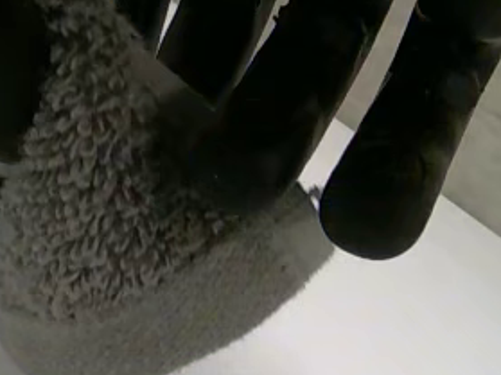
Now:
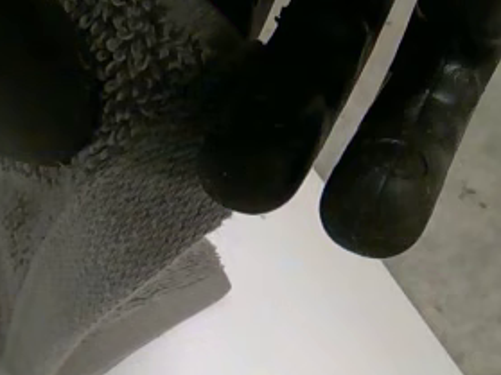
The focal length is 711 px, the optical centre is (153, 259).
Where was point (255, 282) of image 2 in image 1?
[476, 345]
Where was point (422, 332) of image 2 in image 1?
out of view
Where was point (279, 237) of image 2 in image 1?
[464, 286]
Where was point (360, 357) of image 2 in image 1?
out of view
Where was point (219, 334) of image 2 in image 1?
out of view
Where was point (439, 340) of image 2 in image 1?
out of view
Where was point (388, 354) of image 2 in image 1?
out of view
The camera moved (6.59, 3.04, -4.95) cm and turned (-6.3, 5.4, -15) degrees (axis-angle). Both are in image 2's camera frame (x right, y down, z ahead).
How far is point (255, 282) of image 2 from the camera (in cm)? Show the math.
In image 1: (476, 345)
Lens distortion: small
Corrected for the turn = (476, 345) rotated by (6.3, -5.4, 15) degrees = (374, 334)
Shift in x = 374 - 255 = 119 px
Pixels from centre = 374 - 153 = 221 px
Depth = (focal length * move right - pixels from centre * move ahead) / shift = (711 * 6.59 - 221 * (-4.95)) / 119 = (4685.49 - (-1093.95)) / 119 = 5779.44 / 119 = 48.6 cm
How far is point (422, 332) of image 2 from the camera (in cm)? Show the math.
In image 1: out of view, so can't triangulate
Depth ~ 67.5 cm
